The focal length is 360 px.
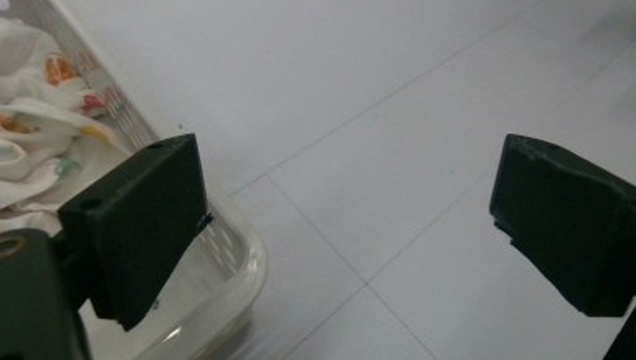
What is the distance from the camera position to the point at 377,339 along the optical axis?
17.9 cm

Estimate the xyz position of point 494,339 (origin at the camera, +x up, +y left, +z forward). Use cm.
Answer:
(-8.4, -9.3, 18.4)

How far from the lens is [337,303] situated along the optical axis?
188mm

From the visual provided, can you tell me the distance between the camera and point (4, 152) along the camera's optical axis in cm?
18.2

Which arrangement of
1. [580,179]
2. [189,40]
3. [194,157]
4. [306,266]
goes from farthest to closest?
1. [189,40]
2. [306,266]
3. [194,157]
4. [580,179]

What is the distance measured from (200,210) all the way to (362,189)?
0.143m

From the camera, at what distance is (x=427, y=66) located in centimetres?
30.0

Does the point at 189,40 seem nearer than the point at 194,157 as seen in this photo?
No

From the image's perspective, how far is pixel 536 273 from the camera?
0.677ft

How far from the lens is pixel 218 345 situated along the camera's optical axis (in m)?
0.171

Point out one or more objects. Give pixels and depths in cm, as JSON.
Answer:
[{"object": "cloth", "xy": [22, 137], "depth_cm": 19.9}]

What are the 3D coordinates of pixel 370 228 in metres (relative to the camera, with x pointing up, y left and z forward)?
(-0.029, -0.031, 0.213)

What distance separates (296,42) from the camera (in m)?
0.305

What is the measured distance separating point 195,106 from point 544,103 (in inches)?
10.74

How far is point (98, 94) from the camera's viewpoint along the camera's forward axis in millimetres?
215

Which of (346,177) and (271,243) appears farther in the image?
(346,177)

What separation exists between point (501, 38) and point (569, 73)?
0.066 meters

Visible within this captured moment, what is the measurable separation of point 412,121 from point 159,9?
240mm
